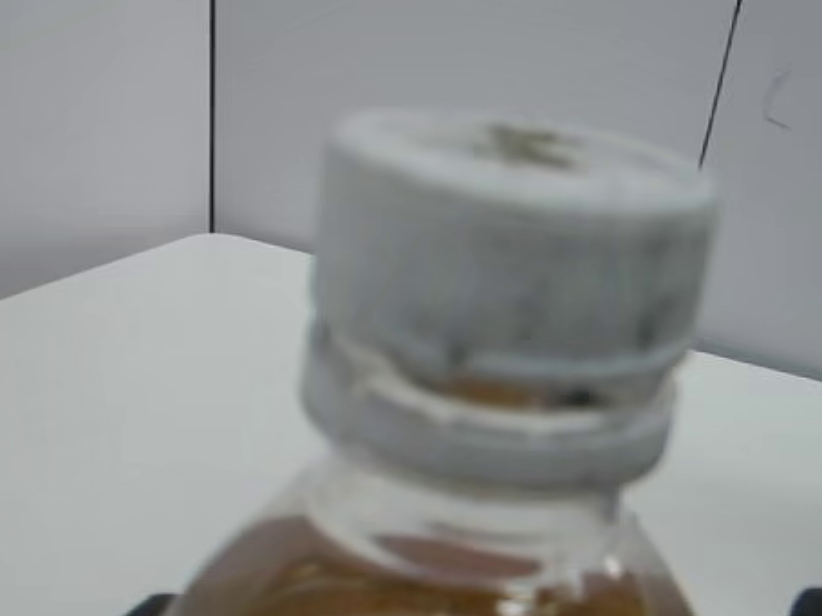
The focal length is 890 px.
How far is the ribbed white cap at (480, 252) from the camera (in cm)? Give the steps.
Real size: about 28.8 cm
Edge pixels: (319, 233), (701, 278)
Apparent size = sqrt((701 - 319)^2 + (278 - 233)^2) = 385 px
Depth = focal length * real size / apparent size = 890 * 28.8 / 385 = 66.6 cm
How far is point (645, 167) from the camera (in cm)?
60.4
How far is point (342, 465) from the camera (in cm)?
43.2
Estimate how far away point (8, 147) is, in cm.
58.2
